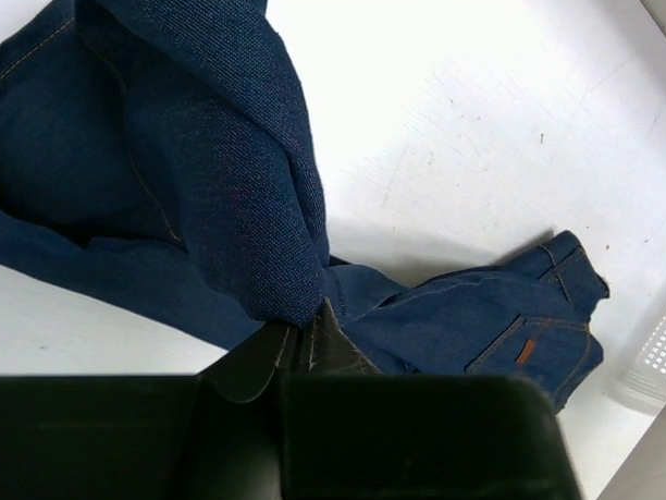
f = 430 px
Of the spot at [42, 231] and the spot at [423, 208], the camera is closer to the spot at [42, 231].
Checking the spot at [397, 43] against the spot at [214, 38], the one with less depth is the spot at [214, 38].
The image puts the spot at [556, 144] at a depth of 479 mm.
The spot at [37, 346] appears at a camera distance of 348 mm.
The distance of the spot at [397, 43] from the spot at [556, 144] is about 226 mm.
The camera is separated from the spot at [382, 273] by 438 mm.
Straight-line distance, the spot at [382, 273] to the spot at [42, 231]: 296 mm.
